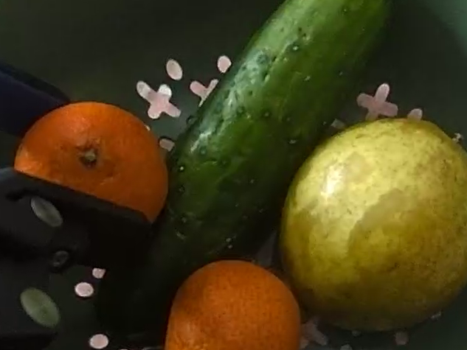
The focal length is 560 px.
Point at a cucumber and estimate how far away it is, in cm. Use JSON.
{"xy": [236, 158], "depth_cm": 16.0}
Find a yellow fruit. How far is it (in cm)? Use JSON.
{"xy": [384, 221], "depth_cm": 14.2}
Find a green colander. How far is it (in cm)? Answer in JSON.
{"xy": [137, 8], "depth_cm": 18.4}
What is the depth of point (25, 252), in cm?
8.8
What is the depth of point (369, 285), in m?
0.146
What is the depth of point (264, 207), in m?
0.170
